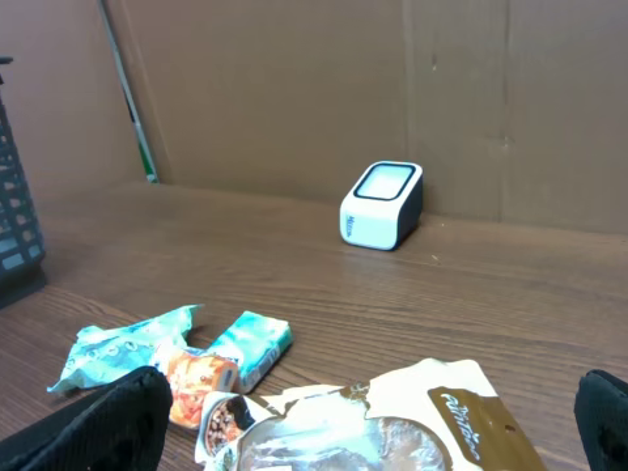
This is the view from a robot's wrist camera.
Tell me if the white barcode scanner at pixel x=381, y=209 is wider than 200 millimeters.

No.

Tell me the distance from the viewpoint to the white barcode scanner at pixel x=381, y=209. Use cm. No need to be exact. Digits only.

56

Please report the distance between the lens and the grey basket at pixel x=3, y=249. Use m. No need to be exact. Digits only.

0.50

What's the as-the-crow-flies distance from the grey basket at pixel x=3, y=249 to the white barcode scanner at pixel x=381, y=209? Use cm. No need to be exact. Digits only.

46

